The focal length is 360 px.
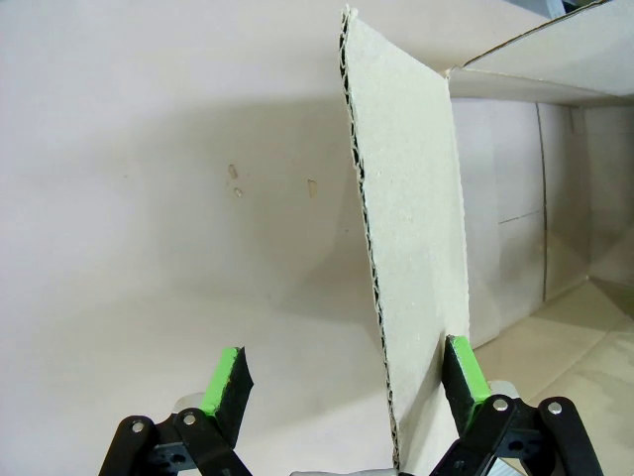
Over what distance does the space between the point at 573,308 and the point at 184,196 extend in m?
0.435

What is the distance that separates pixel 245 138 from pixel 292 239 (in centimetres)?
7.9

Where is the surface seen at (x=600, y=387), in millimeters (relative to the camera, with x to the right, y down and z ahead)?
(251, 127, 228)

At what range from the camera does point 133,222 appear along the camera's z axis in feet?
0.710

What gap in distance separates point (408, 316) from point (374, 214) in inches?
1.49

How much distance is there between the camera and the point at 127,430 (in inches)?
3.23

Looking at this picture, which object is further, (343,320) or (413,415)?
(343,320)

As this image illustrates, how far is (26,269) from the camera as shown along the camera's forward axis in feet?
0.626

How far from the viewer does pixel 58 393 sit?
0.682 feet

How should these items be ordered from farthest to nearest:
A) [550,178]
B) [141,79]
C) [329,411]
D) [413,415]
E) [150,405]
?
[550,178] → [329,411] → [150,405] → [141,79] → [413,415]

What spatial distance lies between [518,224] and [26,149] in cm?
44.1

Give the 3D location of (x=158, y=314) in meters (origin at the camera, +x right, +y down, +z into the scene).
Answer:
(-0.110, 0.050, 0.231)

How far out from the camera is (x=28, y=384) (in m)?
0.197

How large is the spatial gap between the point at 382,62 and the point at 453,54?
0.800 ft

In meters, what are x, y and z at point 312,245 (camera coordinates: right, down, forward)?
(-0.004, 0.001, 0.264)

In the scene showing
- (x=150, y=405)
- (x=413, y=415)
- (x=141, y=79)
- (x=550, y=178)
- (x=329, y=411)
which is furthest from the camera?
(x=550, y=178)

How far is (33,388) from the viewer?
0.654 ft

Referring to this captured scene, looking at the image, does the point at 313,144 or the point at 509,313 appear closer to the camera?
the point at 313,144

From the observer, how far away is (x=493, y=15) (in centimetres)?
29.8

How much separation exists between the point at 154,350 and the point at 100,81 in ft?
0.627

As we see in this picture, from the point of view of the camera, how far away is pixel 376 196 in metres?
0.097

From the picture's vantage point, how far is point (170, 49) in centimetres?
20.6

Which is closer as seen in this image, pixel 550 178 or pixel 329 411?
pixel 329 411
